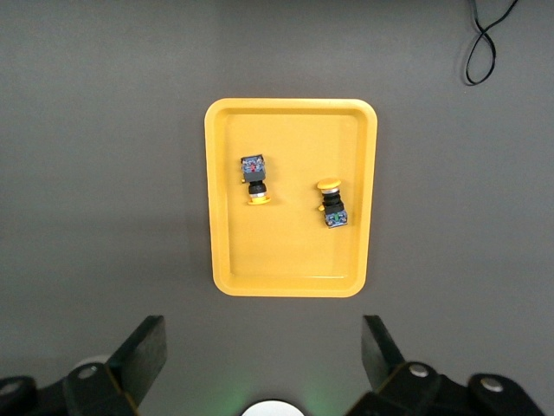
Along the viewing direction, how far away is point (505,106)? 0.521 metres
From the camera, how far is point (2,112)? 0.551 metres
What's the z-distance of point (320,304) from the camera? 0.623 metres
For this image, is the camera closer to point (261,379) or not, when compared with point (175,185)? no
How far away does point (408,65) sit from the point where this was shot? 0.511 metres
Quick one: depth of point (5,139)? 0.563 metres
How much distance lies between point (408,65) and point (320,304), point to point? 0.431 metres
